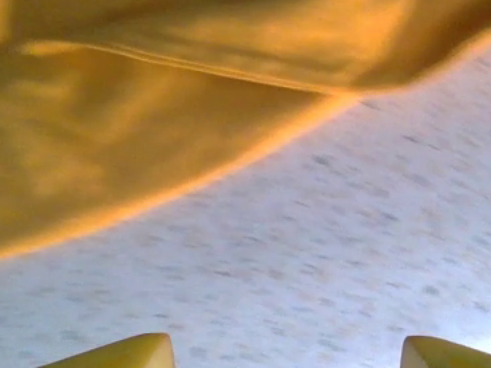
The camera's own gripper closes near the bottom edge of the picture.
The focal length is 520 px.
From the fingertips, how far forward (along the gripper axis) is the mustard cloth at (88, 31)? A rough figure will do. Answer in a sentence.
The forward offset of the mustard cloth at (88, 31) from the gripper's fingertips along the approach axis is 14 centimeters.
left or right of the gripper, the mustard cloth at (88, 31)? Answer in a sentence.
With the gripper as reference, the mustard cloth at (88, 31) sits to the left.
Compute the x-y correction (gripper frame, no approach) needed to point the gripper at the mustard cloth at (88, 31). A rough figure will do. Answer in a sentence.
The sideways and vertical offset from the gripper's axis to the mustard cloth at (88, 31) is 8 centimeters to the left and 3 centimeters up.
